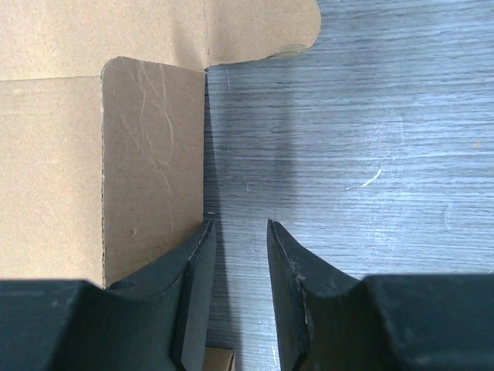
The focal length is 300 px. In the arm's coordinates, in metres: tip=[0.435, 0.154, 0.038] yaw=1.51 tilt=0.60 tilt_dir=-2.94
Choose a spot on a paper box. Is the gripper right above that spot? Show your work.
Paper box: at (141, 179)
Spot straight below the gripper: (245, 209)
Gap right in the picture: about -0.035 m
Gap up in the picture: about 0.028 m
Picture right, in the arm's axes = (cos(yaw), sin(yaw)) = (cos(1.51), sin(1.51)) = (0.061, 0.998)
Picture up, in the arm's axes = (-sin(yaw), cos(yaw)) = (-0.998, 0.061)
Move = gap right * picture right + gap up * picture up = -0.035 * (0.061, 0.998) + 0.028 * (-0.998, 0.061) = (-0.030, -0.033) m
Target = tip + move = (0.435, 0.154) + (-0.030, -0.033) = (0.405, 0.121) m
Distance to move = sqrt((-0.030)^2 + (-0.033)^2) = 0.045 m
Lined up (within 0.02 m)? 0.045 >= 0.02, so no
